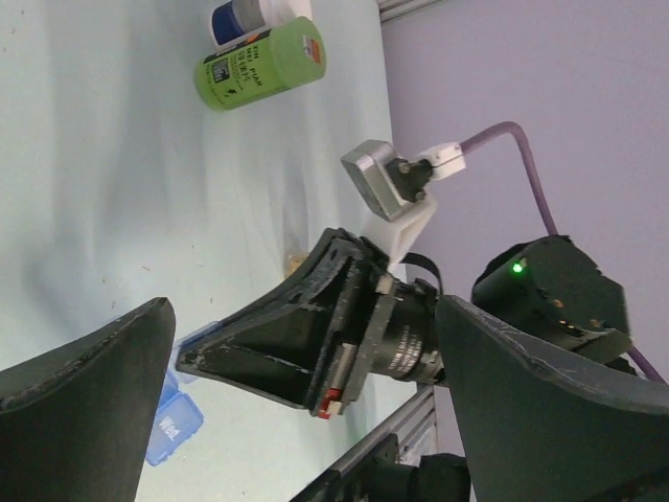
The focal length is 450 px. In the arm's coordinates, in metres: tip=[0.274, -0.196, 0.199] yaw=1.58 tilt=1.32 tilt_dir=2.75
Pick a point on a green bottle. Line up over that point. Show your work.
Green bottle: pixel (277, 62)
Going straight down, the gripper lands at: (15, 328)
Offset right in the picture ≈ 0.122 m
Offset up in the picture ≈ 0.209 m
Picture right, in the arm's axes = (cos(yaw), sin(yaw)) = (cos(1.58), sin(1.58)) = (-0.009, 1.000)
Picture up, in the arm's axes = (-sin(yaw), cos(yaw)) = (-1.000, -0.009)
Move = offset right * picture right + offset up * picture up = 0.122 * (-0.009, 1.000) + 0.209 * (-1.000, -0.009) = (-0.210, 0.120) m
Goal = tip + move = (0.274, -0.196) + (-0.210, 0.120) = (0.064, -0.076) m
Length of the move = sqrt((-0.210)^2 + 0.120^2) = 0.242 m
Lined up to begin with (within 0.02 m)? 0.242 >= 0.02, so no
